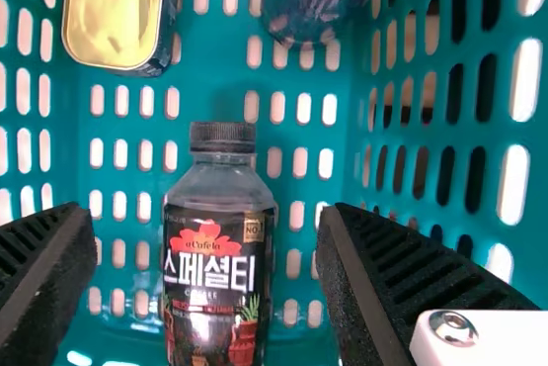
* **the black cap @ 233,137 physical width:** 16 millimetres.
* **the black cap @ 233,137 len:** 38 millimetres.
